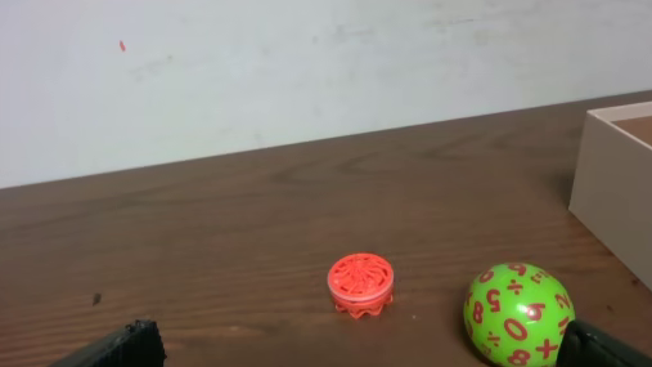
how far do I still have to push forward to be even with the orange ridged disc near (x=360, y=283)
18.4 cm.
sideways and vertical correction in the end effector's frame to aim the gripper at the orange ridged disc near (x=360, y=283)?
0.6 cm right, 12.7 cm down.
